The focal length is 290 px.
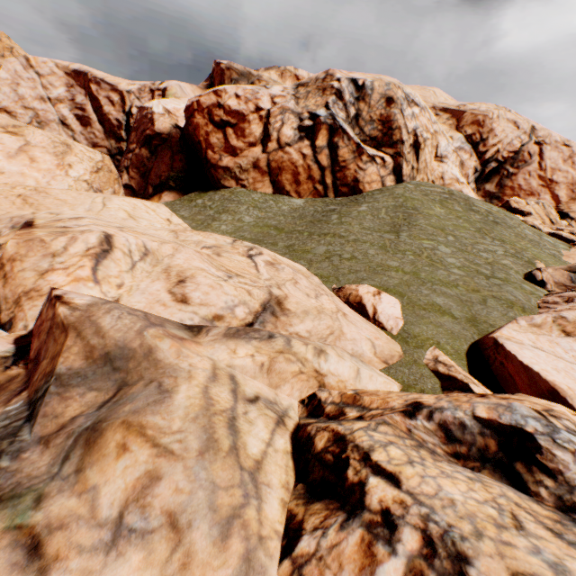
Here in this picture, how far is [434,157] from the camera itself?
146ft

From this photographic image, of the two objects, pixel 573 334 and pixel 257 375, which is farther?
pixel 573 334

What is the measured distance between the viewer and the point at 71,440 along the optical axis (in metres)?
4.31

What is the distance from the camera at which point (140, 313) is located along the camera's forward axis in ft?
23.2

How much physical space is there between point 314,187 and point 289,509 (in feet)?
108

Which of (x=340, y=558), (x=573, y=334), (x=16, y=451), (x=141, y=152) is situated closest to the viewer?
(x=340, y=558)

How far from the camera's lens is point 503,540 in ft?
9.05

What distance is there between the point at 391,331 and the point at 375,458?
8.49 meters

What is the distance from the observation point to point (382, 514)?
3.22m

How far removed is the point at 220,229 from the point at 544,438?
79.7ft

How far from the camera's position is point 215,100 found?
32094 millimetres

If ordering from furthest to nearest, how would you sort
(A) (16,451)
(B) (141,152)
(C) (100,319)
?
(B) (141,152) → (C) (100,319) → (A) (16,451)

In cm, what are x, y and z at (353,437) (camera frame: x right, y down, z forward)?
(104, 239, 459)

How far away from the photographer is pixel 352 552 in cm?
303

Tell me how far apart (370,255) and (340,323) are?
9813 millimetres

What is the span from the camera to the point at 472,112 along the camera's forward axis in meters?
47.0

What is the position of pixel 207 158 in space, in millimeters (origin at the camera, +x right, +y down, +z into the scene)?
(-9509, -15247, 34000)

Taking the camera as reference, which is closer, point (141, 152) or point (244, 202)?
point (244, 202)

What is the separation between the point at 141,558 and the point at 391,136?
39.7 meters

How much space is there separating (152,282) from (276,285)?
4.54 meters

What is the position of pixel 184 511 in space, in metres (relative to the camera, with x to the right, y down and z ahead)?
(-1.25, 2.69, 3.46)

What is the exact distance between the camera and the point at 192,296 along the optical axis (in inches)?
360

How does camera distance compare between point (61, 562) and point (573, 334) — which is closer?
point (61, 562)
